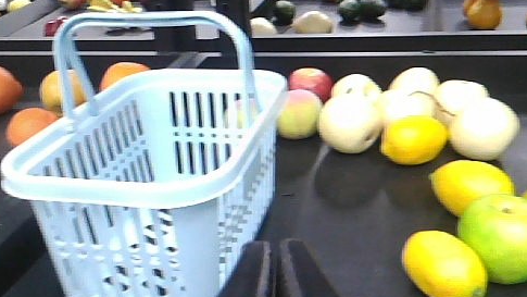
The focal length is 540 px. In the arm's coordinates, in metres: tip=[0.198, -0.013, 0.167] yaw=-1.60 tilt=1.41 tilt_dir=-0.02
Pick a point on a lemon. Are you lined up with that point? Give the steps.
Lemon: pixel (440, 263)
Going straight down, the gripper lands: below the image
Offset right in the image: about 0.148 m
Offset up in the image: about 0.261 m
Image right, in the arm's axes = (cos(yaw), sin(yaw)) = (cos(-1.60), sin(-1.60)) = (-0.029, -1.000)
Image up, in the arm's axes = (-sin(yaw), cos(yaw)) = (1.000, -0.029)
Move = offset right * image right + offset up * image up = 0.148 * (-0.029, -1.000) + 0.261 * (1.000, -0.029) = (0.257, -0.156) m
Target = tip + move = (0.198, -0.013) + (0.257, -0.156) = (0.455, -0.169) m
Length of the move = sqrt(0.257^2 + (-0.156)^2) = 0.301 m
Lined up (within 0.02 m)? 0.301 >= 0.02, so no
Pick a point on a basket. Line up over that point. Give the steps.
Basket: pixel (160, 252)
Going straight down, the gripper lands: below the image
Offset right in the image: about -0.086 m
Offset up in the image: about 0.243 m
Image right, in the arm's axes = (cos(yaw), sin(yaw)) = (cos(-1.60), sin(-1.60)) = (-0.029, -1.000)
Image up, in the arm's axes = (-sin(yaw), cos(yaw)) = (1.000, -0.029)
Move = offset right * image right + offset up * image up = -0.086 * (-0.029, -1.000) + 0.243 * (1.000, -0.029) = (0.245, 0.079) m
Target = tip + move = (0.198, -0.013) + (0.245, 0.079) = (0.443, 0.066) m
Length of the move = sqrt(0.245^2 + 0.079^2) = 0.257 m
Already lined up (within 0.02 m)? 0.257 >= 0.02, so no
